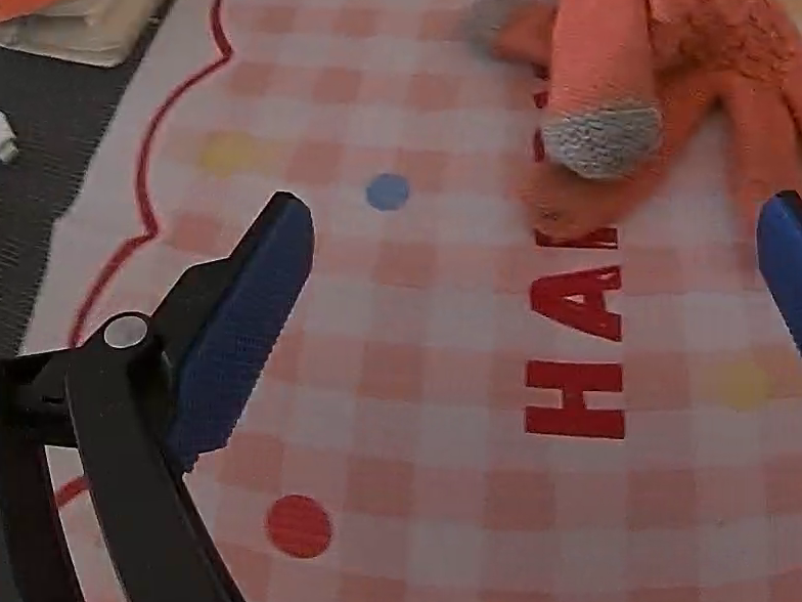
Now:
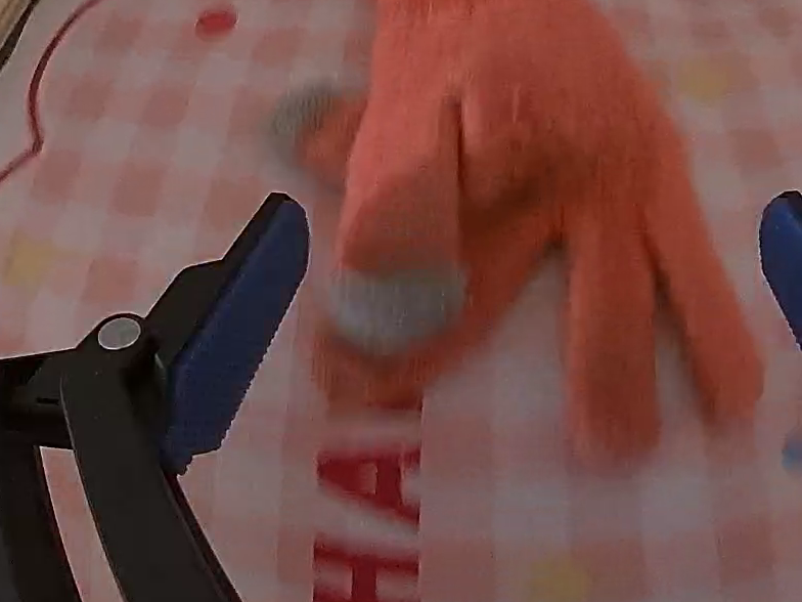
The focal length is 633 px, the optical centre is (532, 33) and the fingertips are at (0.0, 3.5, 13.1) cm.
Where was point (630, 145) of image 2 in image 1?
[768, 32]
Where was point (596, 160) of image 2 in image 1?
[745, 39]
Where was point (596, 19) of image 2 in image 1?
out of view
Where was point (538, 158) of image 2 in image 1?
[701, 37]
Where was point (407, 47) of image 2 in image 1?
out of view
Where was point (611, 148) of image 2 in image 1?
[755, 31]
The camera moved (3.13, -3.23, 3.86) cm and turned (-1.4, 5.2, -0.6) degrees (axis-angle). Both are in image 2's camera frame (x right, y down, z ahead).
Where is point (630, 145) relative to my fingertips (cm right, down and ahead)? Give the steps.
In image 1: (768, 32)
Lens distortion: small
With the camera's turn undone = (768, 32) rotated by (1.4, -5.2, 0.6) degrees = (705, 19)
Parallax in y = 19 - 145 = -126 px
Pixels from centre = 19 - 33 = -14 px
Depth = (focal length * move down - pixels from centre * move ahead) / parallax = (633 * (-3.23) - (-14) * 3.86) / (-126) = (-2044.59 - (-54.04)) / (-126) = -1990.55 / (-126) = 15.8 cm
Right of the camera = (x - centre x) * depth / focal length = (630 - 532) * 15.8 / 633 = 2.4 cm
Down from the camera = (y - centre y) * depth / focal length = (145 - 33) * 15.8 / 633 = 2.8 cm
From the fingertips = (right, down, depth) - fingertips = (2.4, 2.8, 15.8) - (0.0, 3.5, 13.1) = (2.4, -0.7, 2.7) cm
Between the fingers? no
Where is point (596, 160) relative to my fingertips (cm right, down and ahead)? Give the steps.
In image 1: (745, 39)
Lens distortion: small
With the camera's turn undone = (745, 39) rotated by (1.4, -5.2, 0.6) degrees = (683, 25)
Parallax in y = 25 - 160 = -135 px
Pixels from centre = 25 - 33 = -8 px
Depth = (focal length * move down - pixels from centre * move ahead) / parallax = (633 * (-3.23) - (-8) * 3.86) / (-135) = (-2044.59 - (-30.88)) / (-135) = -2013.71 / (-135) = 14.9 cm
Right of the camera = (x - centre x) * depth / focal length = (596 - 532) * 14.9 / 633 = 1.5 cm
Down from the camera = (y - centre y) * depth / focal length = (160 - 33) * 14.9 / 633 = 3.0 cm
From the fingertips = (right, down, depth) - fingertips = (1.5, 3.0, 14.9) - (0.0, 3.5, 13.1) = (1.5, -0.5, 1.8) cm
Between the fingers? no
